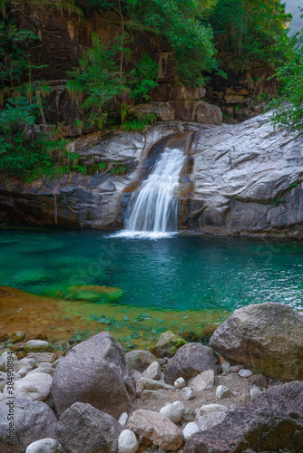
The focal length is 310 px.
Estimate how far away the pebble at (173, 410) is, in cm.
253.5
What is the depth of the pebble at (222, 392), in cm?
286.7
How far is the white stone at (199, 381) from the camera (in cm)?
316.4
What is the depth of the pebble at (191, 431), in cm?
234.4
